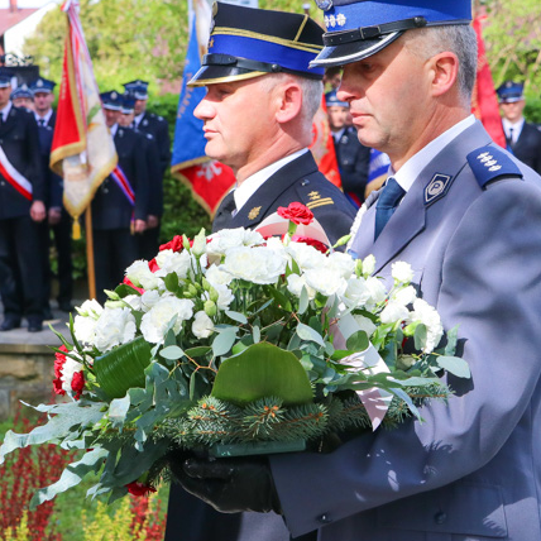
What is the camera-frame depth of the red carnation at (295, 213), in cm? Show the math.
Edge pixels: (280, 206), (311, 222)
True span across the view ≈ 7.0 cm
Span in pixels = √((311 - 280)² + (222 - 206)²) = 35 px
Focal length ≈ 1060 px
Distance from the camera = focal length · true span / span in pixels = 1060 · 7.0 / 35 = 212.0 cm
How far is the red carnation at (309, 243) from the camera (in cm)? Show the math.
Edge pixels: (294, 237), (327, 251)
True span across the view ≈ 6.8 cm
Span in pixels = √((327 - 294)² + (251 - 237)²) = 36 px
Distance from the camera = focal length · true span / span in pixels = 1060 · 6.8 / 36 = 200.2 cm
